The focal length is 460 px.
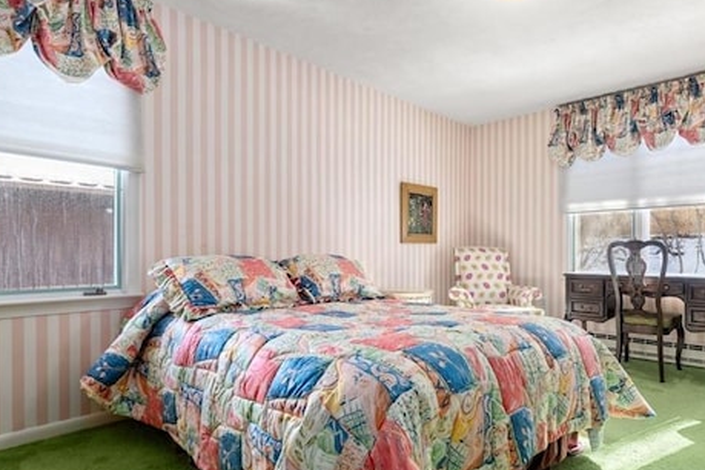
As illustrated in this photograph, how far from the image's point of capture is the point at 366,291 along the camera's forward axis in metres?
3.05

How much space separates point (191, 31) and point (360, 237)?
1921mm

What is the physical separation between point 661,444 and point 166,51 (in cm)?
350

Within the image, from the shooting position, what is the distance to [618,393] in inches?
79.0

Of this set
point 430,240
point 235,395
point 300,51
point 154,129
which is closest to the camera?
point 235,395

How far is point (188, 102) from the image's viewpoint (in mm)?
3044

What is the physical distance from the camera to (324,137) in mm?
3776

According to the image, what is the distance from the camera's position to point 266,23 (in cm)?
312

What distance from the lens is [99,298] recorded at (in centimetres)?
267

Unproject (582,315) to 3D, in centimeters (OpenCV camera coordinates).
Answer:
(202, 70, 380)

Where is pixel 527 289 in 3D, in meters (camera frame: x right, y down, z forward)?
(1.69, 0.53, 4.24)

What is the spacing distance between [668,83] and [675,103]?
0.19 meters

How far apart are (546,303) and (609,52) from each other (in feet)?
7.83

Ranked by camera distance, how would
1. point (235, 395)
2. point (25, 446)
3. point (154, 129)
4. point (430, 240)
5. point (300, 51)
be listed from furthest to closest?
point (430, 240) → point (300, 51) → point (154, 129) → point (25, 446) → point (235, 395)

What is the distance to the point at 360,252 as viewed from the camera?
3.99 m

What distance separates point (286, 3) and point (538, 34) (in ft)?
5.38

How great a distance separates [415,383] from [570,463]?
119cm

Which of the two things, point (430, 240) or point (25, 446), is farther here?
point (430, 240)

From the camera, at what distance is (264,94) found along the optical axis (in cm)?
342

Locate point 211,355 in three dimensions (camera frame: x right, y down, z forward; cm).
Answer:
(-55, 48, 186)

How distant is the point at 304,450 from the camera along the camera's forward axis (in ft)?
3.85

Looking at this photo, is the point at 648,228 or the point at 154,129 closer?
the point at 154,129

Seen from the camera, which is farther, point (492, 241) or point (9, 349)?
point (492, 241)
